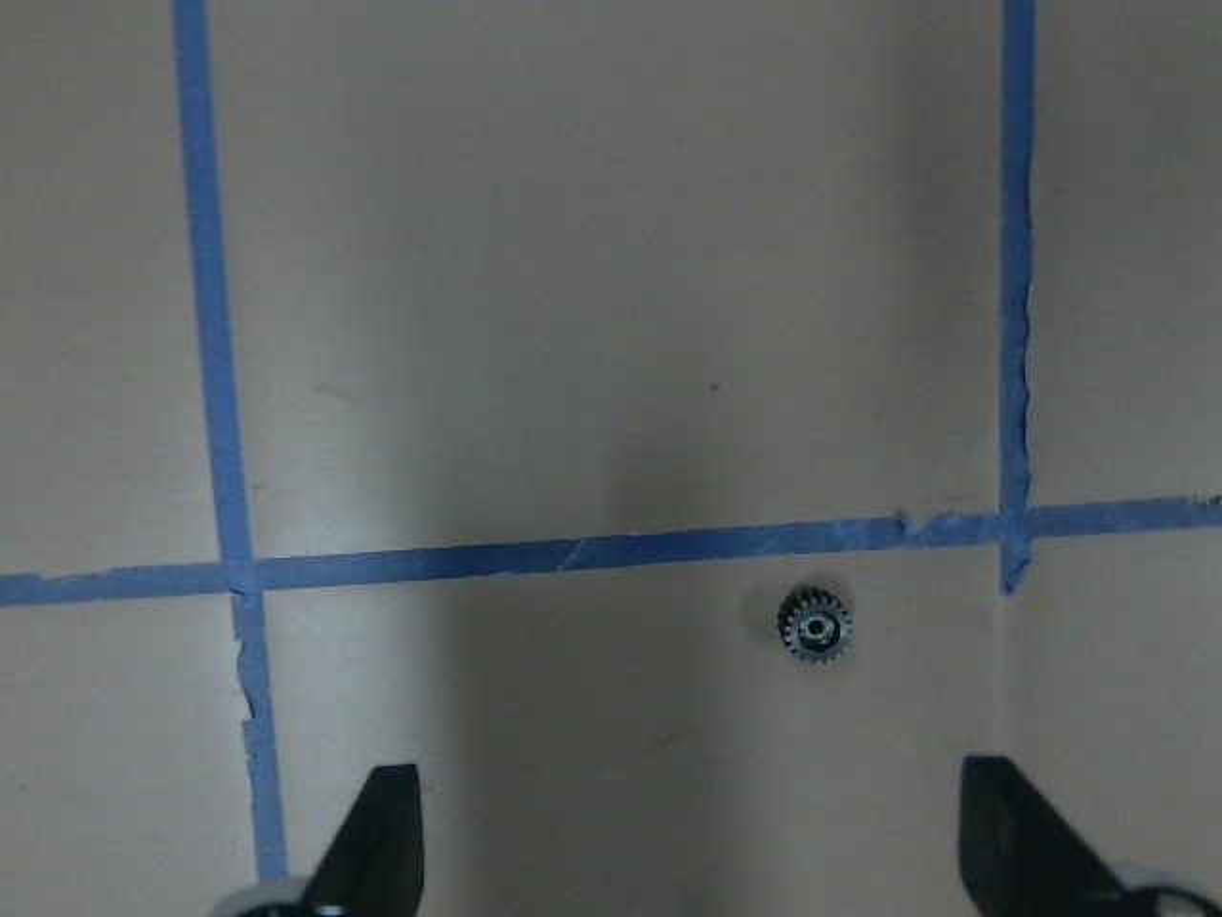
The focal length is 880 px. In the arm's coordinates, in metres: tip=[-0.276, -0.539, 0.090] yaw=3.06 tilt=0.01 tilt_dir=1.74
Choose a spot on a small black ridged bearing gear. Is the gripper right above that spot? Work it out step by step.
Small black ridged bearing gear: pixel (812, 619)
Where the gripper would land: (657, 614)
Gap right in the image ~ 0.045 m
Gap up in the image ~ 0.000 m
Image right, in the arm's axes = (cos(yaw), sin(yaw)) = (cos(3.06), sin(3.06)) = (-0.997, 0.082)
Image up, in the arm's axes = (-sin(yaw), cos(yaw)) = (-0.082, -0.997)
Move = gap right * image right + gap up * image up = 0.045 * (-0.997, 0.082) + 0.000 * (-0.082, -0.997) = (-0.045, 0.004) m
Goal = tip + move = (-0.276, -0.539) + (-0.045, 0.004) = (-0.321, -0.535) m
Distance to move = sqrt((-0.045)**2 + 0.004**2) = 0.045 m
Lined up (within 0.02 m)? 0.045 >= 0.02, so no
